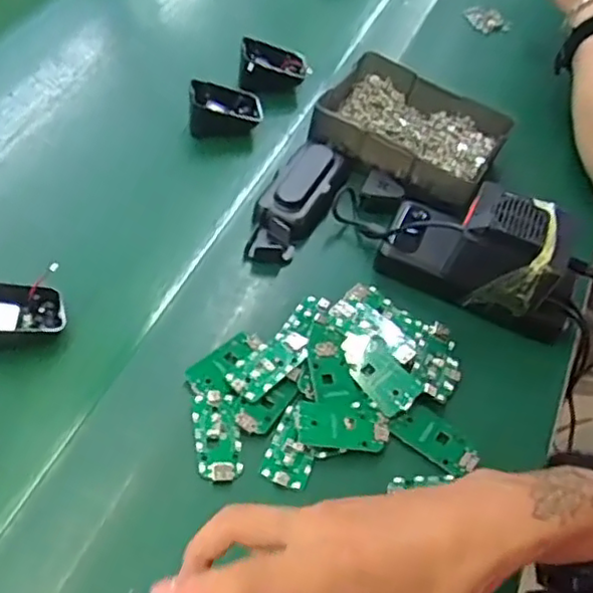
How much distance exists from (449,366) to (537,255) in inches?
3.93

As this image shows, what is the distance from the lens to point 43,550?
14.68 inches

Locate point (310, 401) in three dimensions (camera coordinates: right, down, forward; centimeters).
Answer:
(0.9, 7.4, 45.8)

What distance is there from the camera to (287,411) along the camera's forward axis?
0.461 metres

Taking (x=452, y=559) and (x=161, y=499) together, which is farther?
(x=161, y=499)

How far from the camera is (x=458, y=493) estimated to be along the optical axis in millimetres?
329

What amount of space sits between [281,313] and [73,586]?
0.249 meters

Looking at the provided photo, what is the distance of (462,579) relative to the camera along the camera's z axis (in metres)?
0.298

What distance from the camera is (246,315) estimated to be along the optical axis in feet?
1.664

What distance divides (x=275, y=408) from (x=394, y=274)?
0.164 m

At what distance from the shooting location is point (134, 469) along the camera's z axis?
1.351 feet

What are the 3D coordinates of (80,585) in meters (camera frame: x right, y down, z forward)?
(-0.128, 0.172, 0.367)

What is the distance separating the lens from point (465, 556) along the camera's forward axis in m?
0.300

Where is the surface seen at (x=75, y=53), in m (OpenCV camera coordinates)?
(-0.234, -0.253, 0.695)

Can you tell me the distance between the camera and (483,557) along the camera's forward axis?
0.993 feet

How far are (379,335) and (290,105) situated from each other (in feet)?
1.068

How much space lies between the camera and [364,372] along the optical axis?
48.2 cm

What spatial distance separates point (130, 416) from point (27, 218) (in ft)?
0.831

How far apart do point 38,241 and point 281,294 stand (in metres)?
0.242

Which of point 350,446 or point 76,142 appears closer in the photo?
point 350,446

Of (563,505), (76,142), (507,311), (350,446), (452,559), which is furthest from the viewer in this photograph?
(76,142)

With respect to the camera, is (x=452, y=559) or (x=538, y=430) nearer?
(x=452, y=559)

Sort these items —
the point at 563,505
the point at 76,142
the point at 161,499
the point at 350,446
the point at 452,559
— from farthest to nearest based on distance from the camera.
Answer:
the point at 76,142
the point at 350,446
the point at 161,499
the point at 563,505
the point at 452,559
